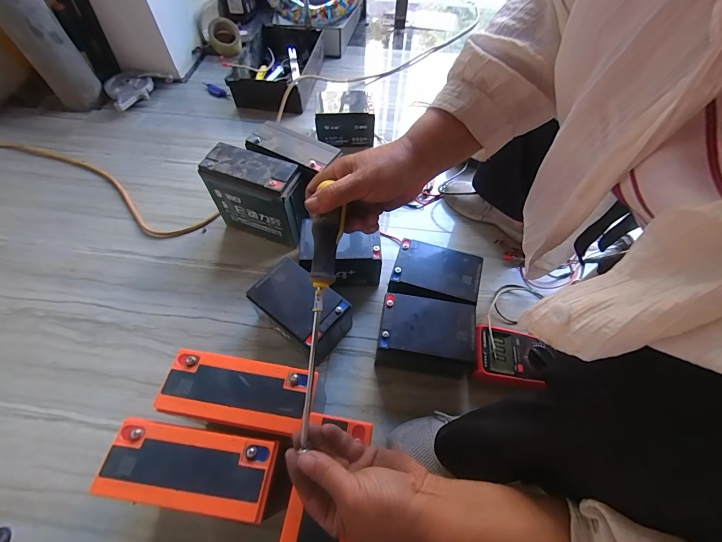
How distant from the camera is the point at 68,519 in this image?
1.546 ft

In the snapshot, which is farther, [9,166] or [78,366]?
[9,166]

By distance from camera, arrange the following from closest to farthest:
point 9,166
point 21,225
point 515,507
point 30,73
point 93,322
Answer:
point 515,507
point 93,322
point 21,225
point 9,166
point 30,73

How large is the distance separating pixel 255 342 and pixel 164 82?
0.98m

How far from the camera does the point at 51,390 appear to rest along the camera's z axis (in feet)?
1.85

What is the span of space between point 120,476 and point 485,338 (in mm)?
540

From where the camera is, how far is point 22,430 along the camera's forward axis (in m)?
0.53

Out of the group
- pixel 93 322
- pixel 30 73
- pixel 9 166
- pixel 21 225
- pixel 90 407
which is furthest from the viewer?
pixel 30 73

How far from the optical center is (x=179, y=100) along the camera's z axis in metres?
1.04

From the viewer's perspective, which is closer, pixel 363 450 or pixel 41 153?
pixel 363 450

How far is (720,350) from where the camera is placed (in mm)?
126

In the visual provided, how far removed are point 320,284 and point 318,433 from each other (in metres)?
0.14

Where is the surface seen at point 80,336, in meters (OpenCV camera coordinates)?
(-0.531, 0.124, 0.615)

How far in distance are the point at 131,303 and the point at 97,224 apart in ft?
0.82

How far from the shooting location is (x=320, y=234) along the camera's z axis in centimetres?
33.0

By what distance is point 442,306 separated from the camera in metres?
0.55

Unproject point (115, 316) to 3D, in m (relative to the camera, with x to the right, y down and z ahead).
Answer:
(-0.483, 0.090, 0.640)

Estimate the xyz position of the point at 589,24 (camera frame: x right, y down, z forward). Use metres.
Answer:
(0.147, -0.158, 0.209)

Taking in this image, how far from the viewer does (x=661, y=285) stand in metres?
0.15

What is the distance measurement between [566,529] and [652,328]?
0.617 ft

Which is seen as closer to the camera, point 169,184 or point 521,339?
point 521,339

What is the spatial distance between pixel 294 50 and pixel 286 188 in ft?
2.69

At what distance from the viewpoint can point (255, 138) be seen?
0.66 metres
